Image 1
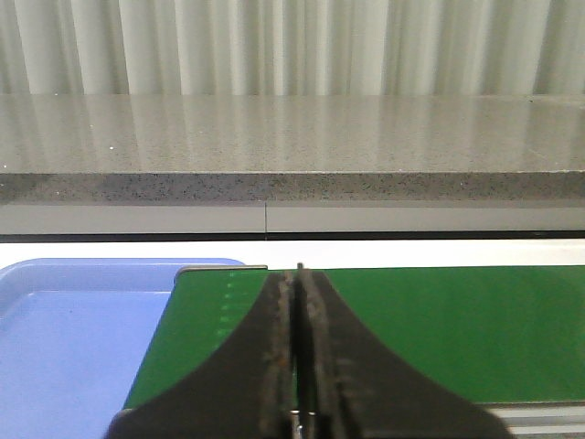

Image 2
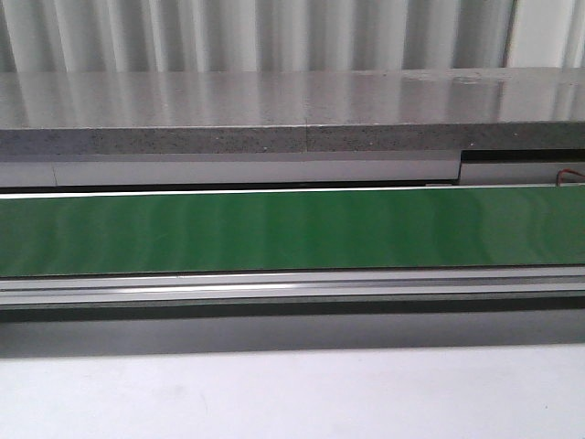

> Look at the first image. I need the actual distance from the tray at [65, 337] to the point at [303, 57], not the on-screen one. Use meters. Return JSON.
{"value_m": 0.808}
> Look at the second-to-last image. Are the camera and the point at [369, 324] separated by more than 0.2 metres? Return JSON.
{"value": true}
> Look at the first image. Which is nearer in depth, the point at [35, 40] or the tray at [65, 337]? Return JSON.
{"value": "tray at [65, 337]"}
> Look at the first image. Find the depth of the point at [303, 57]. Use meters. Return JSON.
{"value_m": 1.035}
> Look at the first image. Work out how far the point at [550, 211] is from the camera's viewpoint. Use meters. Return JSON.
{"value_m": 0.576}
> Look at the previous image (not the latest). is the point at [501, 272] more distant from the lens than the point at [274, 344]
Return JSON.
{"value": true}
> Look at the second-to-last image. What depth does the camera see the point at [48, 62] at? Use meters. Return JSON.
{"value_m": 1.043}
